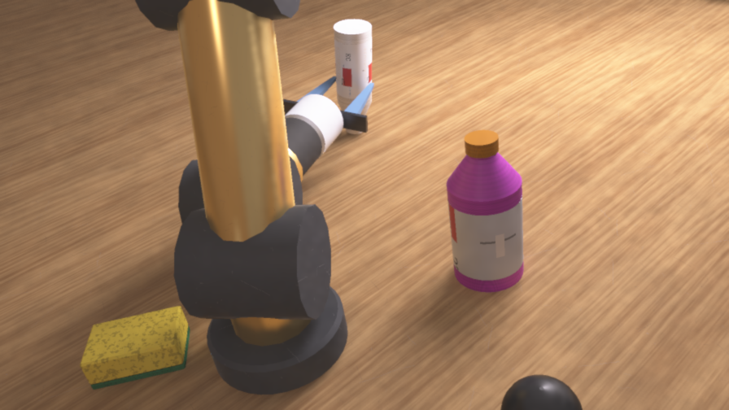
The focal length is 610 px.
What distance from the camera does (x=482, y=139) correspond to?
1.771ft

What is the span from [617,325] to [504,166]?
170 millimetres

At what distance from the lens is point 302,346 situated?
519 millimetres

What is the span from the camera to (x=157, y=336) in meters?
0.561

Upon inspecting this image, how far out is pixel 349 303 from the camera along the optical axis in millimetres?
610

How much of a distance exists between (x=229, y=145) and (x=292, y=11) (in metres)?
0.115

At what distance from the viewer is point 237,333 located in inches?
21.14

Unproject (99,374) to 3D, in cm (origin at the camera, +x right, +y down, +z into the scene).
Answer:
(-23.8, 15.3, 55.2)

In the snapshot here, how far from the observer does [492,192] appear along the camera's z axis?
53.9 cm

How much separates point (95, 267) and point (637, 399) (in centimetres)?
59.9

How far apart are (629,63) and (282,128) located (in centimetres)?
75.4

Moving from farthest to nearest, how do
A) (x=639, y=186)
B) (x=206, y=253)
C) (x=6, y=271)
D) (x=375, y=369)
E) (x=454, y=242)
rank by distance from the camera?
(x=6, y=271)
(x=639, y=186)
(x=454, y=242)
(x=375, y=369)
(x=206, y=253)

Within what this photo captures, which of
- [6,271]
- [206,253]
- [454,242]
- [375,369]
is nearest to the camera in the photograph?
[206,253]

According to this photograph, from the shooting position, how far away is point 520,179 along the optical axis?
558mm

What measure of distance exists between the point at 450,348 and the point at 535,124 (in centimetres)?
45.4

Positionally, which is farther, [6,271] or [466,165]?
[6,271]

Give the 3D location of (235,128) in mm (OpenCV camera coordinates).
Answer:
(-97, -57, 462)

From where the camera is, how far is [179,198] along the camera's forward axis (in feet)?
2.084

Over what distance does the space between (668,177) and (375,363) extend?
0.423 m

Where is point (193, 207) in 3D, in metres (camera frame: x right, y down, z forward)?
(-0.176, 0.003, 0.631)

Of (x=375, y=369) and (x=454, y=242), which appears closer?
(x=375, y=369)

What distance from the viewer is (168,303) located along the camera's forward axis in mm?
654

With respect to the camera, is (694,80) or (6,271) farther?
(694,80)
